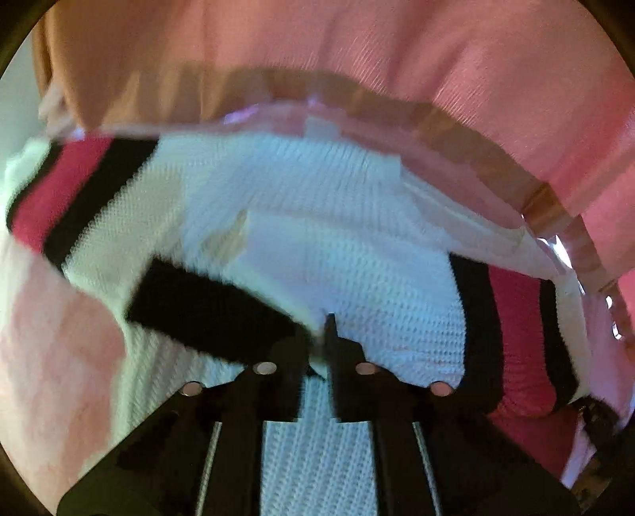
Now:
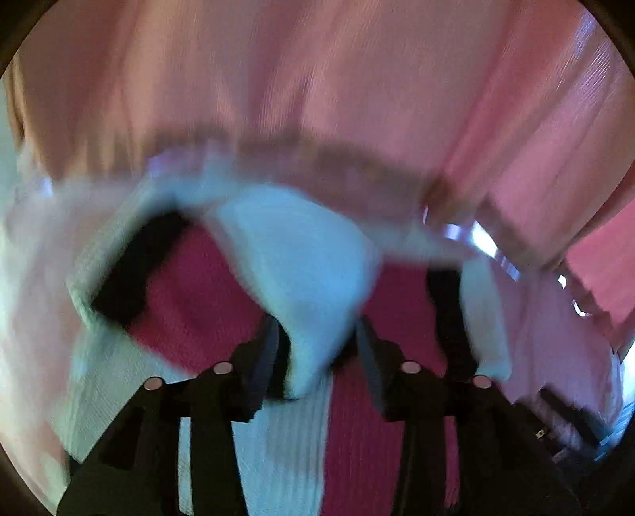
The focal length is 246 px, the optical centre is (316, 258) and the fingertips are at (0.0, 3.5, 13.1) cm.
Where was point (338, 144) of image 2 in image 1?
[468, 131]
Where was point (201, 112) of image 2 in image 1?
[321, 52]
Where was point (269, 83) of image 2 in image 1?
[420, 36]
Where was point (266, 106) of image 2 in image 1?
[407, 65]
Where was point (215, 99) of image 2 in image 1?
[347, 40]
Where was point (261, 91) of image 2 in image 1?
[408, 42]
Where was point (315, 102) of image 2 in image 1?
[463, 77]
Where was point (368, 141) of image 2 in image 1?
[501, 135]
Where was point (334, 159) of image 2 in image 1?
[454, 143]
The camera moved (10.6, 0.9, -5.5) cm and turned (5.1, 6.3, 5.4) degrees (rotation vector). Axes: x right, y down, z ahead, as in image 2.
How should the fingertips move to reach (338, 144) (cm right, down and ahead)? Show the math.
In image 1: (468, 131)
Lens distortion: too large to triangulate
Depth: about 29.4 cm
Right of the camera: about 2.9 cm
Down from the camera: about -14.8 cm
Offset = (right, down, depth) - fingertips = (2.9, -14.8, 29.4) - (0.0, 3.5, 13.1) = (2.9, -18.3, 16.3) cm
Would the fingertips close on that exact spot? no
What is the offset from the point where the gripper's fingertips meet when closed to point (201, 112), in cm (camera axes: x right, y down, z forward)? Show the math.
In image 1: (321, 52)
Lens distortion: too large to triangulate
Depth: about 22.7 cm
Right of the camera: about -13.5 cm
Down from the camera: about -17.2 cm
Offset = (right, down, depth) - fingertips = (-13.5, -17.2, 22.7) - (0.0, 3.5, 13.1) = (-13.5, -20.7, 9.6) cm
Would the fingertips close on that exact spot? no
